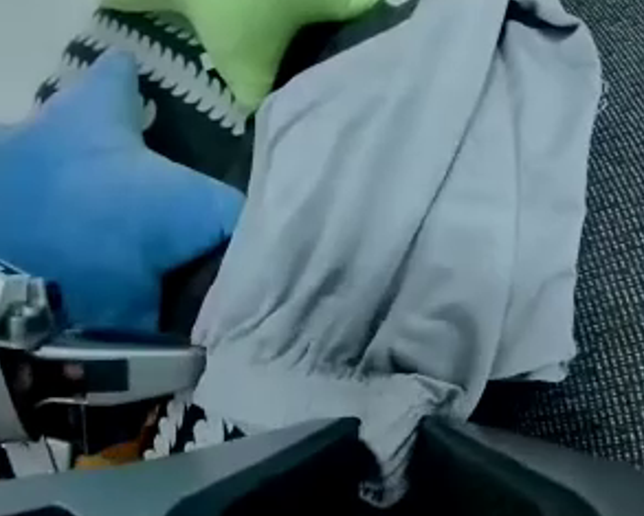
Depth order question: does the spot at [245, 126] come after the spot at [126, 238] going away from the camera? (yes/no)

yes

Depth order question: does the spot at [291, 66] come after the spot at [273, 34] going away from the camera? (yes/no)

yes

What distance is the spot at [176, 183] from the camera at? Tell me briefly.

12.6 inches.

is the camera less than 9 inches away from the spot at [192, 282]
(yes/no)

no

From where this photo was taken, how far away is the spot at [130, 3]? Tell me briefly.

About 11.6 inches.

